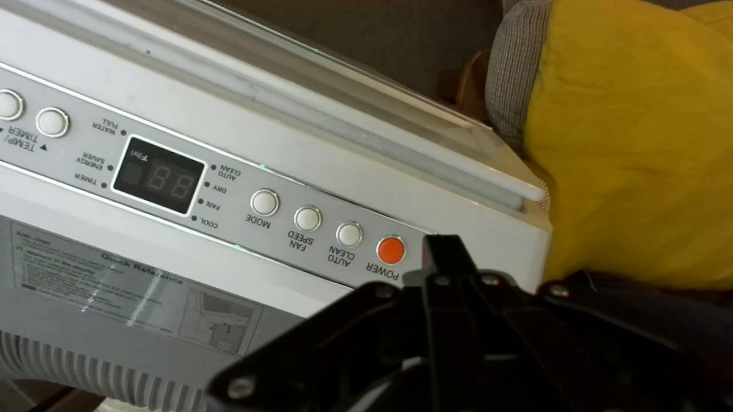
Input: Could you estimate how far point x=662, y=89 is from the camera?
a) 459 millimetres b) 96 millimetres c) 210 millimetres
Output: a
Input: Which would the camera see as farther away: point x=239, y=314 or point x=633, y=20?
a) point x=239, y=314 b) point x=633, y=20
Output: b
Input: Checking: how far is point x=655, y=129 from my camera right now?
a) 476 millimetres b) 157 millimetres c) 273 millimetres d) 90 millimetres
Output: a
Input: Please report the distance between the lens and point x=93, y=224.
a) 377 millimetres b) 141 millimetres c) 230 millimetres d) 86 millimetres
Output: c
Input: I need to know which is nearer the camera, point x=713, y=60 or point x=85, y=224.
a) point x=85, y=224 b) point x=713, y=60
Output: a
